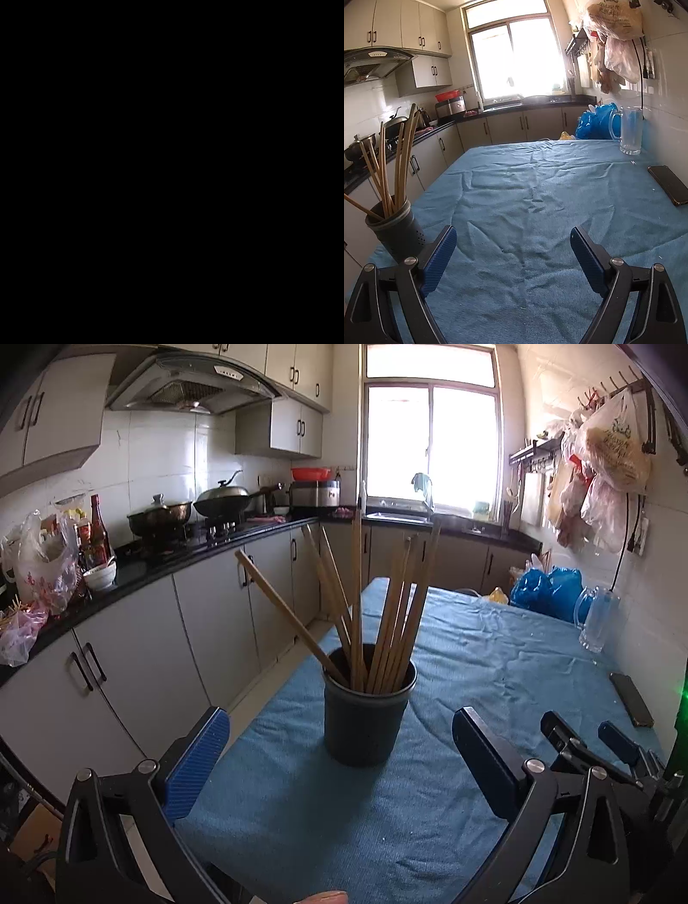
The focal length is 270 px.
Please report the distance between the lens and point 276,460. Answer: about 1.76 meters
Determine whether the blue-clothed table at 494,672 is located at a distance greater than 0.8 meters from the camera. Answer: no
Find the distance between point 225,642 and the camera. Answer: about 1.05 meters
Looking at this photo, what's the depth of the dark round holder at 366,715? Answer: about 0.20 meters
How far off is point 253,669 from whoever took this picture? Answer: about 1.31 meters
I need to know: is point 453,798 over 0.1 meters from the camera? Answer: yes
